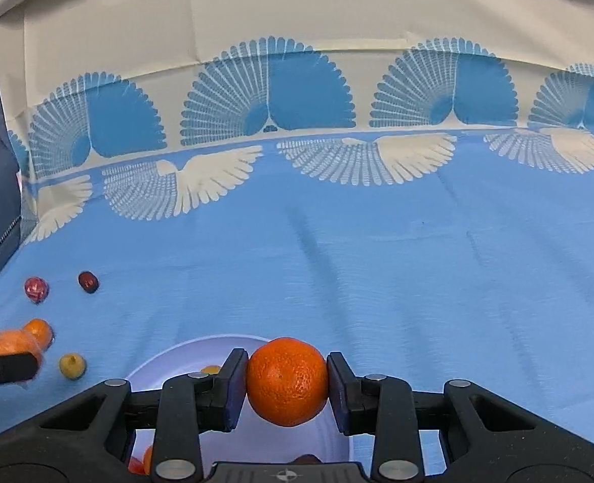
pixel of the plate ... (170, 357)
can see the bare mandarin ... yes
